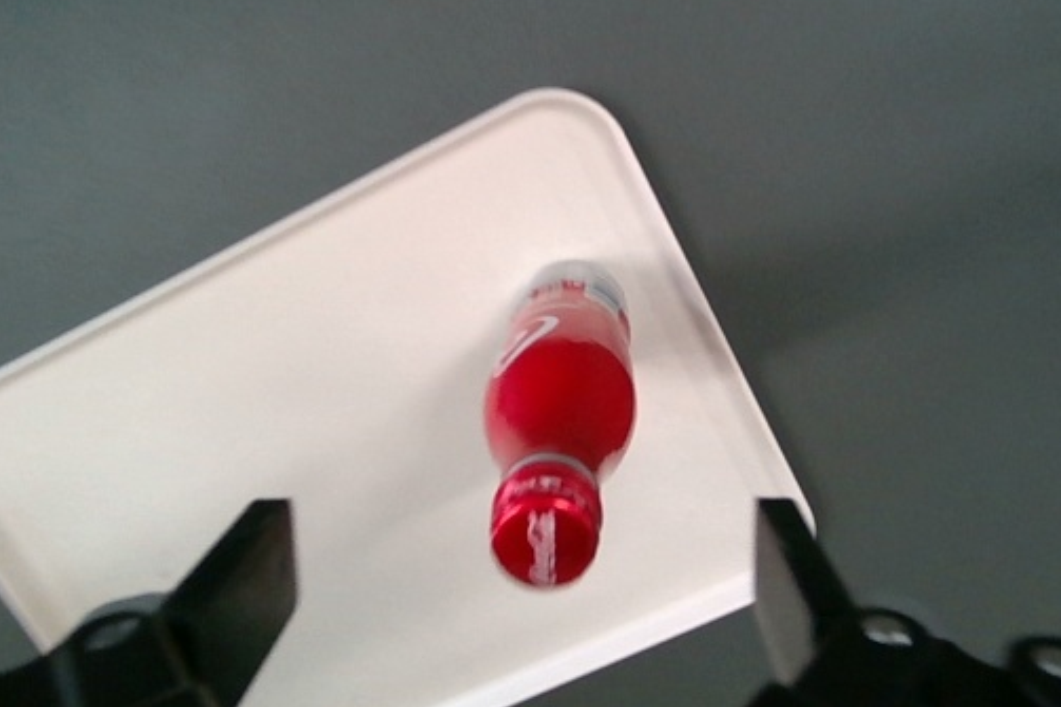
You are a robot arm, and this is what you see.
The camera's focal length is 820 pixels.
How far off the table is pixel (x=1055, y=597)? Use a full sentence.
Relative to the table, the height of pixel (x=1055, y=597) is 0.000 metres.
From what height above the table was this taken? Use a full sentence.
The lens's height over the table is 0.363 metres.
